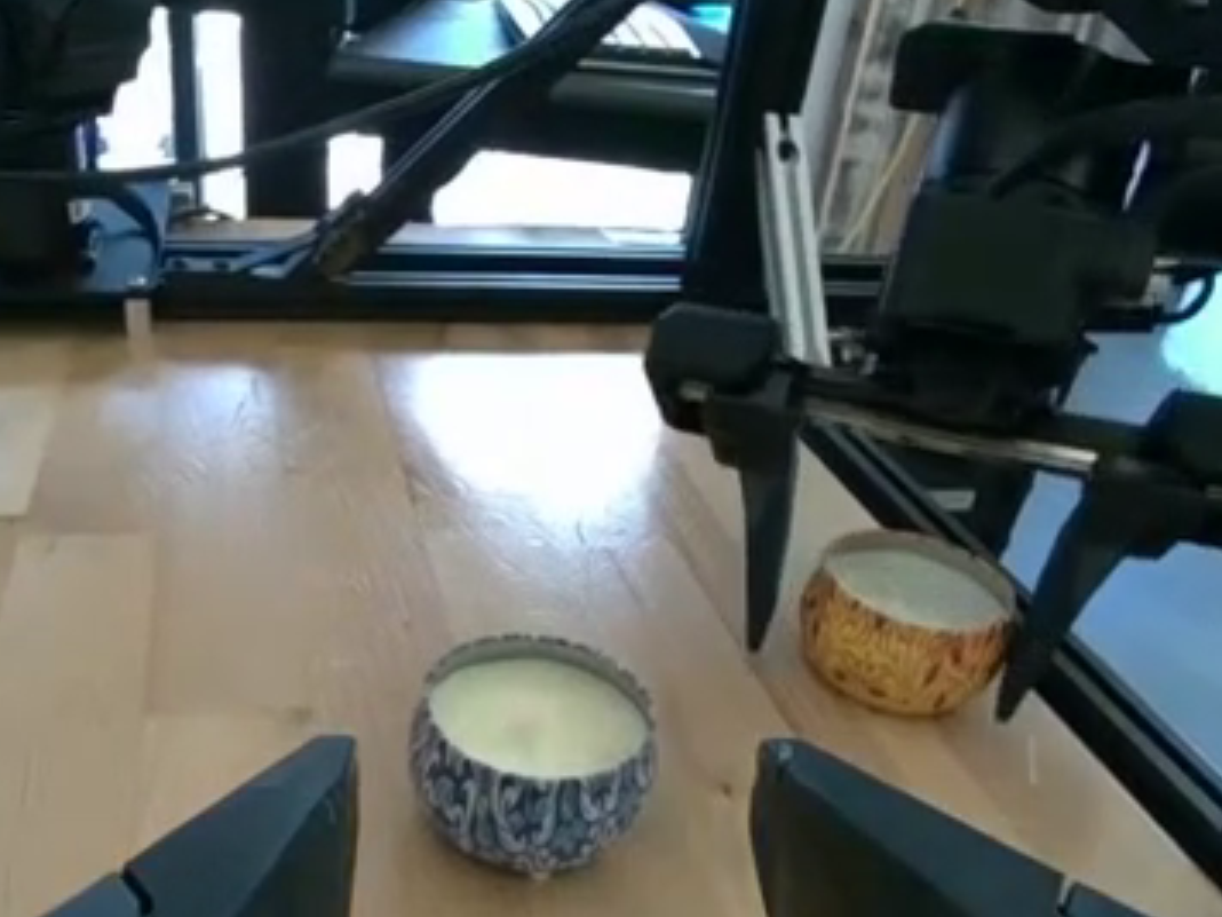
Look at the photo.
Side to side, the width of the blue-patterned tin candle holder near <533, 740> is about six centimetres.
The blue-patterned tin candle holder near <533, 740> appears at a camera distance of twenty-eight centimetres.
